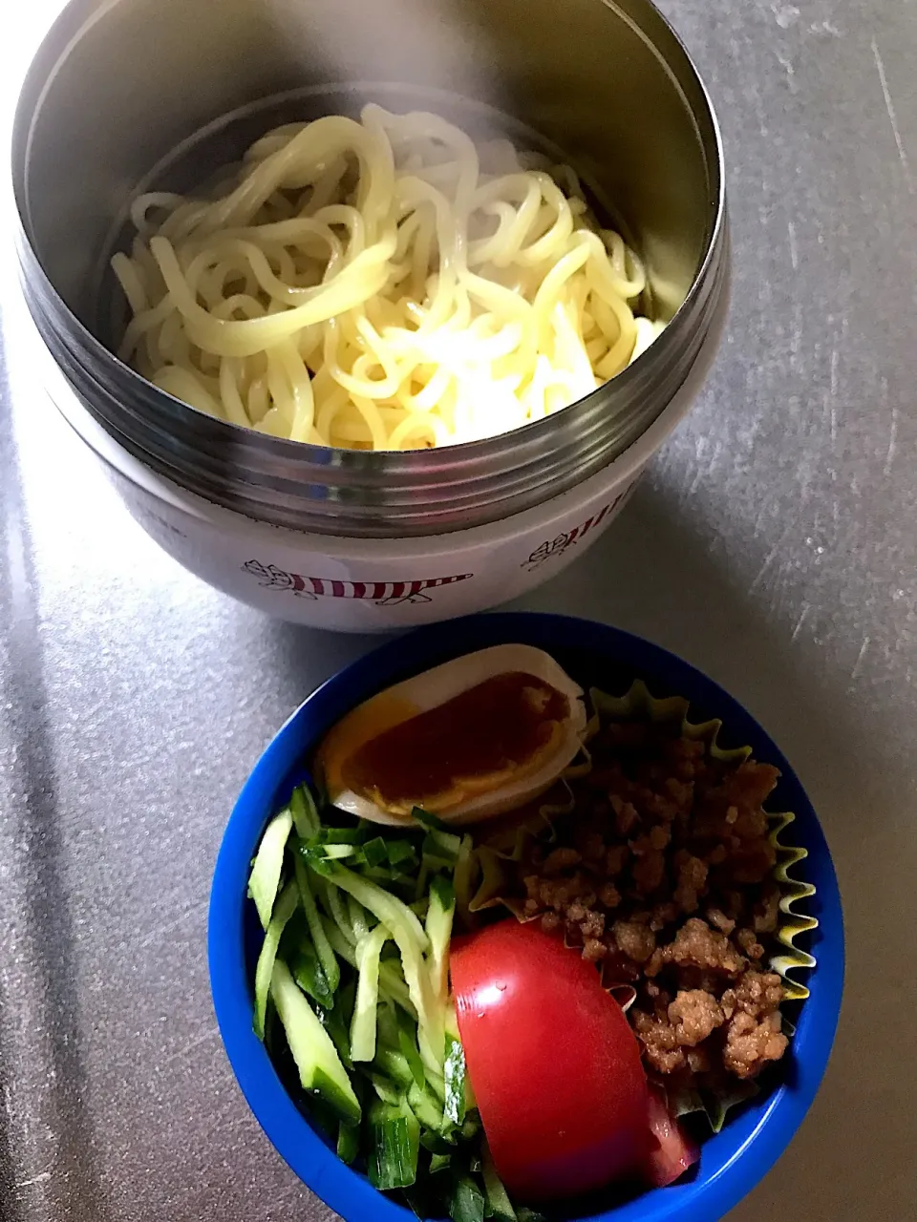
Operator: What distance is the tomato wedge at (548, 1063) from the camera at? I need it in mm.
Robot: 287 millimetres
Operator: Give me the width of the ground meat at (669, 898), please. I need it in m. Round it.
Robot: 0.04 metres
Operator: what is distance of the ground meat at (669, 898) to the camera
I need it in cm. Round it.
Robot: 30 centimetres
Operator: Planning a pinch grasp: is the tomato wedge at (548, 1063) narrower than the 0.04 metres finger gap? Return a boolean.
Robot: True
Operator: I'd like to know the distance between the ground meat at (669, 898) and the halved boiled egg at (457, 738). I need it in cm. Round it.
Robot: 5 centimetres
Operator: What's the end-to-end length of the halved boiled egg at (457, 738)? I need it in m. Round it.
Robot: 0.05 metres
